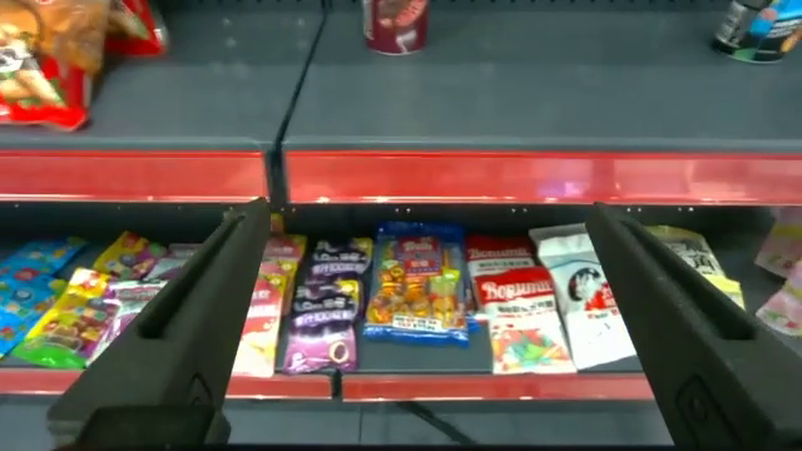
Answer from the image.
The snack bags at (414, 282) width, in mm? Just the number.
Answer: 151
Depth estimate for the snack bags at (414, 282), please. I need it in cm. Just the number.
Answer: 68.6
